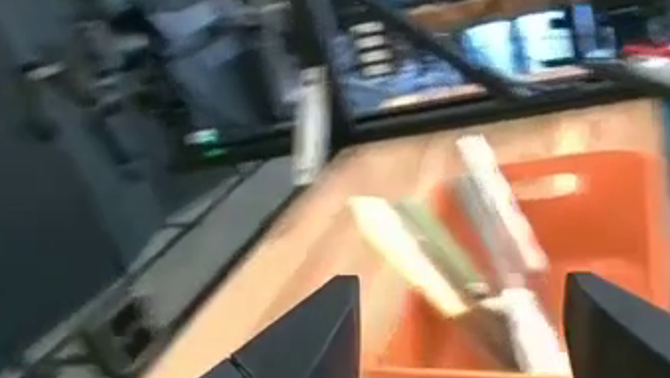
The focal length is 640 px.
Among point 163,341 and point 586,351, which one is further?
point 163,341

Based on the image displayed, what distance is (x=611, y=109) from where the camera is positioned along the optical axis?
2.208ft

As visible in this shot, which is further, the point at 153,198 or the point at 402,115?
the point at 153,198

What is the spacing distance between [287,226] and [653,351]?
0.584m

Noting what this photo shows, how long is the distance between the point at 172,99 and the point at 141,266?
2.233 meters

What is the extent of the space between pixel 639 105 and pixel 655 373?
2.183 feet

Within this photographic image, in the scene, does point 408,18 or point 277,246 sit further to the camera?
point 408,18

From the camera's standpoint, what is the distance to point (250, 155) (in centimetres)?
91.6

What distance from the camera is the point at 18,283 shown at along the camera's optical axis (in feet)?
7.929

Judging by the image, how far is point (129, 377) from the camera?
0.464 meters

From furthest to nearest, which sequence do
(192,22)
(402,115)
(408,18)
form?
1. (192,22)
2. (402,115)
3. (408,18)

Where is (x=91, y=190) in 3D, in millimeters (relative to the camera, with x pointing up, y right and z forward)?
(-8, -997, 2816)

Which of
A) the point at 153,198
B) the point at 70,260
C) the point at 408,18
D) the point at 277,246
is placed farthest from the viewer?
the point at 153,198

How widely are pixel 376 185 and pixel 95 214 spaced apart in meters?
2.377

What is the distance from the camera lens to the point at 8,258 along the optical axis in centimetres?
239.1

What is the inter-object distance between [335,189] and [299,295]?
0.717ft

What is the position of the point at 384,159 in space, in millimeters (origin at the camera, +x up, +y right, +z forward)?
(34, 59, 746)

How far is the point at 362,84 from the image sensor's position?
2.740ft

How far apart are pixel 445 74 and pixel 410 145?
0.113 metres

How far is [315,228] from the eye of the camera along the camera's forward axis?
62.4 centimetres

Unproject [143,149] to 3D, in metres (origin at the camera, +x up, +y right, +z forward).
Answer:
(0.055, -0.261, 0.932)

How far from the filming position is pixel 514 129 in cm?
70.8

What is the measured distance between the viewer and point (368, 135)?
2.707ft
